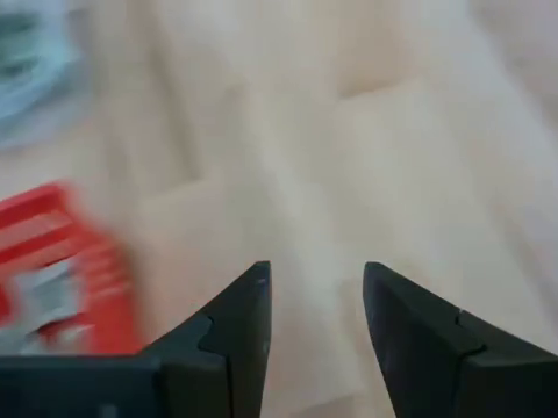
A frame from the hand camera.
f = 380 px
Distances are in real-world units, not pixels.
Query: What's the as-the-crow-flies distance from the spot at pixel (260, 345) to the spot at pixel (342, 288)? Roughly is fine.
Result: Around 11 centimeters.
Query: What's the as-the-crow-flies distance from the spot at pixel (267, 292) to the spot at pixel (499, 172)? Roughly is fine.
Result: Around 16 centimeters.
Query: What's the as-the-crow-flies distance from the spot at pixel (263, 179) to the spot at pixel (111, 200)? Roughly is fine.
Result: Around 9 centimeters.
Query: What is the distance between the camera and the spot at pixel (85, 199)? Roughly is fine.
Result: Around 22 centimeters.
